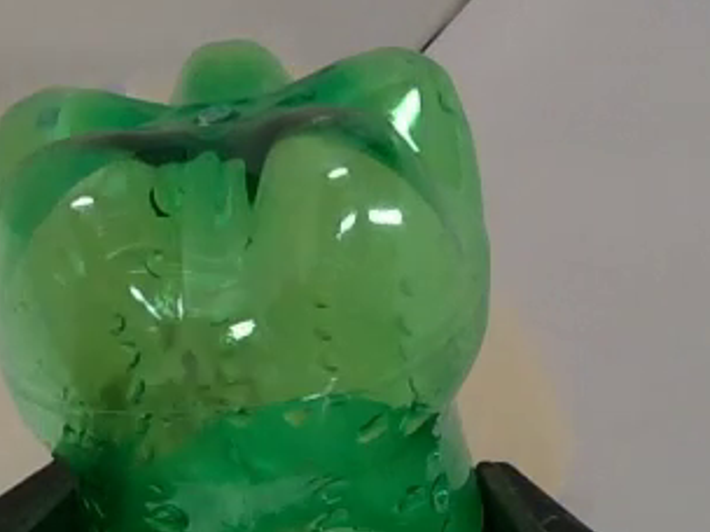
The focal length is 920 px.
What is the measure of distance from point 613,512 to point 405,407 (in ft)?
2.08

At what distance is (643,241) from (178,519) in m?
0.60

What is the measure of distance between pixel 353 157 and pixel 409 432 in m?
0.03

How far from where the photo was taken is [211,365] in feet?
0.35

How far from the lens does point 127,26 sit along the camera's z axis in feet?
2.05

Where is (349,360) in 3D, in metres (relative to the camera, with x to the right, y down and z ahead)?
(-0.001, 0.011, 0.106)

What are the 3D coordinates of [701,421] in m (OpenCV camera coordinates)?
(0.241, 0.108, 0.635)

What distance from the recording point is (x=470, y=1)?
76.1 centimetres

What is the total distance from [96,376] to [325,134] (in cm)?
4.0

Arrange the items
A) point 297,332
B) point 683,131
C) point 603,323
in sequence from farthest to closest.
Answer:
point 603,323 > point 683,131 > point 297,332

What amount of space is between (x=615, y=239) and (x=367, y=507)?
1.966 ft

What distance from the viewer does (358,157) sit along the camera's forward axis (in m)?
0.11

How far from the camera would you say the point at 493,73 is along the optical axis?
2.449 feet

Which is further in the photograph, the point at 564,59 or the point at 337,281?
the point at 564,59

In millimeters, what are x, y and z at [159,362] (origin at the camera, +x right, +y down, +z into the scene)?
(-23, 11, 106)

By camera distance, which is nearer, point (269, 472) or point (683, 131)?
point (269, 472)

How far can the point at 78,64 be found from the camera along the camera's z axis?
63.6 centimetres

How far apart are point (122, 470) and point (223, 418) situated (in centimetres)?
1.6

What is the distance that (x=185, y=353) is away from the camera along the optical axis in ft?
0.35

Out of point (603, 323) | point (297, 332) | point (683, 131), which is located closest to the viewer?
point (297, 332)

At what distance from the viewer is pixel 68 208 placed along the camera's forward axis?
0.358ft

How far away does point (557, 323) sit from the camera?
28.27 inches

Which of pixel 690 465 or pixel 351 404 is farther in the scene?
pixel 690 465
